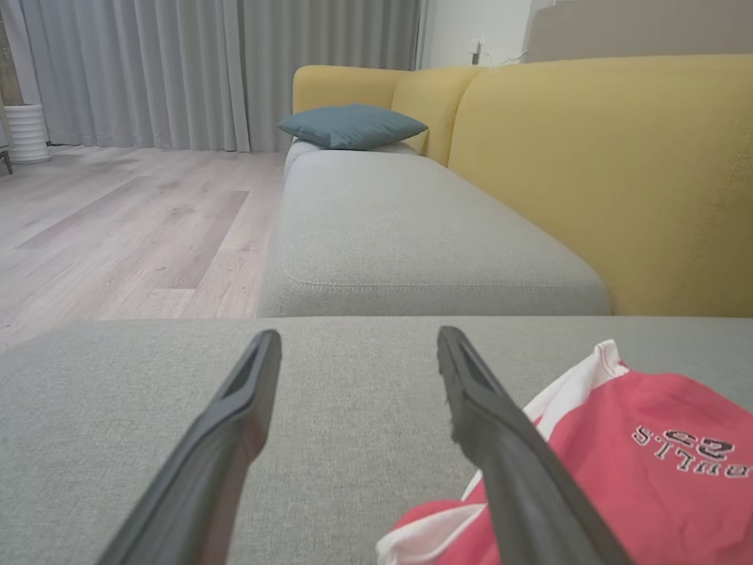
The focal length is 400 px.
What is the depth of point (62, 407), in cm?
28.5
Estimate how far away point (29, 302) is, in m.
1.095
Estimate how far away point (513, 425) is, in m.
0.071
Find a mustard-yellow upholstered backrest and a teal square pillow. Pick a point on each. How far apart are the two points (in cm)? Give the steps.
Mustard-yellow upholstered backrest: pixel (650, 174), depth ~ 60.8 cm
Teal square pillow: pixel (350, 126), depth ~ 156.1 cm
Difference in the image plane ~ 69.6 cm
Depth difference = 156.1 - 60.8 = 95.3 cm
Total distance = sqrt(difference in the image plane**2 + depth difference**2) = sqrt(69.6**2 + 95.3**2) = 118.0 cm
